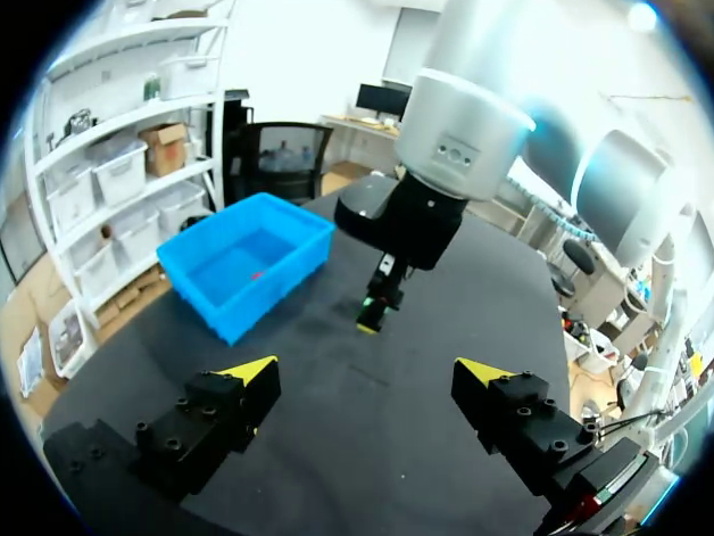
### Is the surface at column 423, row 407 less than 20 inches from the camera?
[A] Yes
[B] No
A

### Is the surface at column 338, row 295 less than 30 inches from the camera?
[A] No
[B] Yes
B

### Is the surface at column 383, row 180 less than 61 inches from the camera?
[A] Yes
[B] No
A

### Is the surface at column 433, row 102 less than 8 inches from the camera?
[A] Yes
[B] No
A

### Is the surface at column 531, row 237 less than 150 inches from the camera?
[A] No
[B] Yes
B

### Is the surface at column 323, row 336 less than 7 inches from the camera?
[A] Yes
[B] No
B

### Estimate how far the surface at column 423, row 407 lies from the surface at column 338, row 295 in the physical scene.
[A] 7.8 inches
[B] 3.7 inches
A

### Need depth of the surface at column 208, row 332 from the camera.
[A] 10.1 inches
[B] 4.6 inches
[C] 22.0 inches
A

